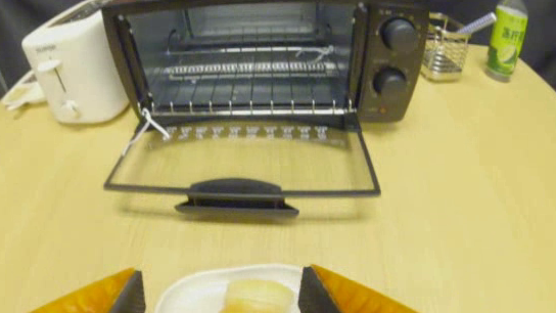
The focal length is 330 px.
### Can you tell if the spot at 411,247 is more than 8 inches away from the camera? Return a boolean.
True

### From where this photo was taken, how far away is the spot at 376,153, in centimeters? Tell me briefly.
The spot at 376,153 appears at a camera distance of 37.5 centimeters.

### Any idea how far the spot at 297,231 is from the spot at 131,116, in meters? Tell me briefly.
The estimated distance from the spot at 131,116 to the spot at 297,231 is 0.308 meters.

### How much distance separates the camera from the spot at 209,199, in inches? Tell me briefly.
The camera is separated from the spot at 209,199 by 11.9 inches.

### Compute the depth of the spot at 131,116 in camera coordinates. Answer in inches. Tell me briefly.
Seen from the camera, the spot at 131,116 lies at a depth of 17.4 inches.

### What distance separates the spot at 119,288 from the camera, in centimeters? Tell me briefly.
The spot at 119,288 appears at a camera distance of 11.3 centimeters.

